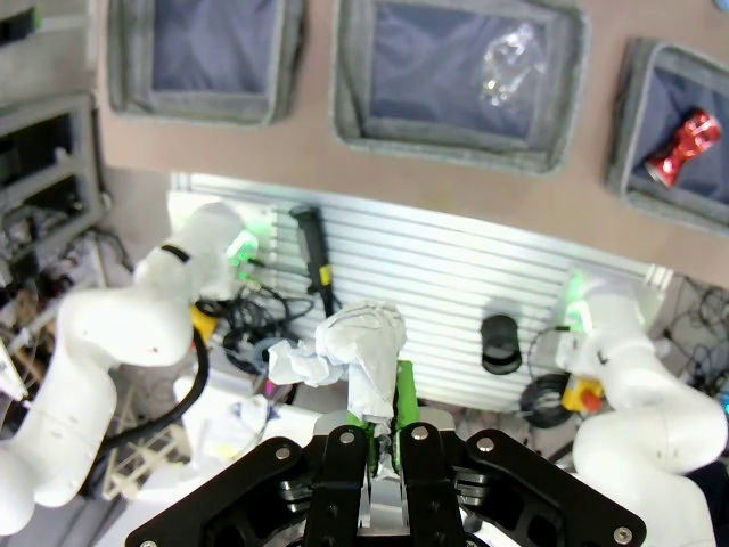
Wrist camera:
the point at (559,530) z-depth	7.1 cm
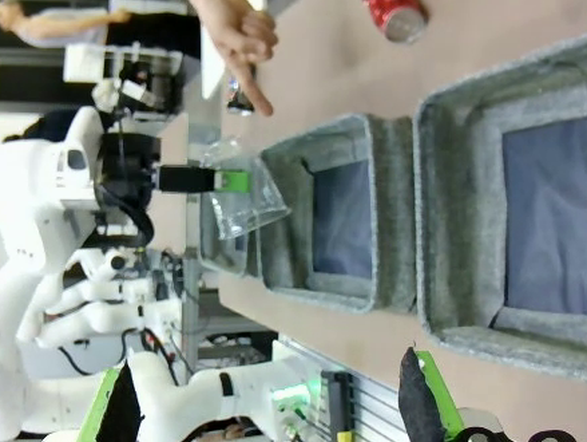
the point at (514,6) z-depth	41.6 cm
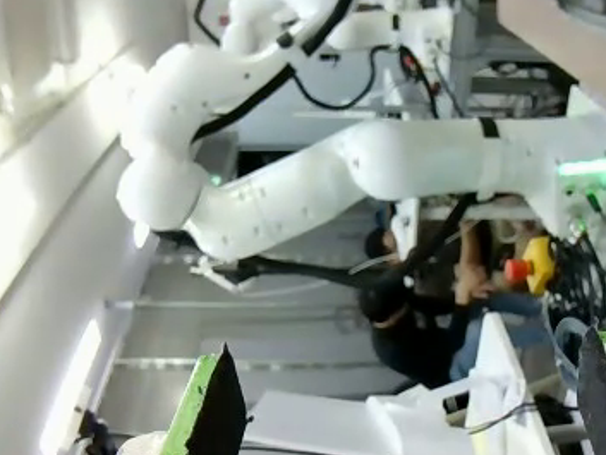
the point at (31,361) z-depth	282.9 cm
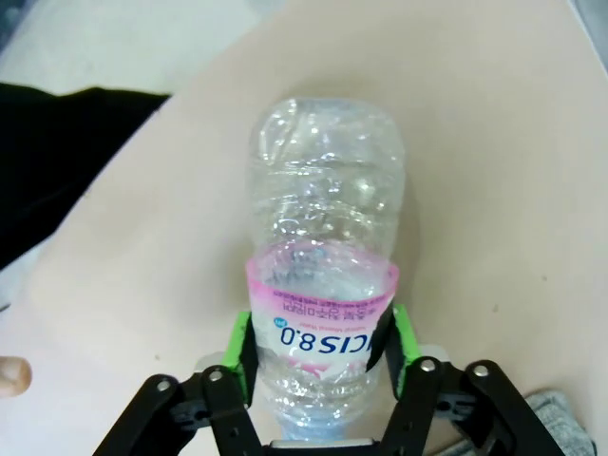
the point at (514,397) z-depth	8.0 cm
